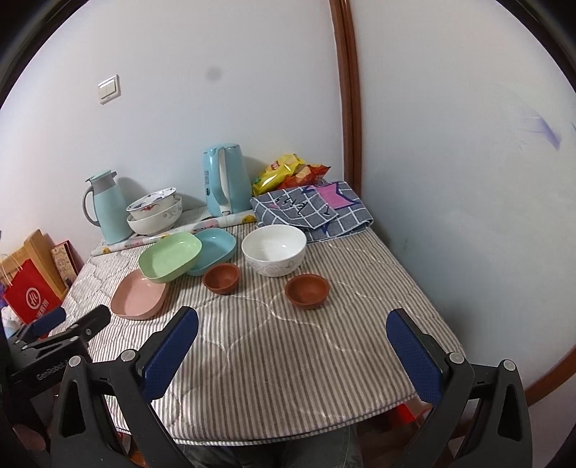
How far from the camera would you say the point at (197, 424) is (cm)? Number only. 19.9
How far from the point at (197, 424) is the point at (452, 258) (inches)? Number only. 21.7
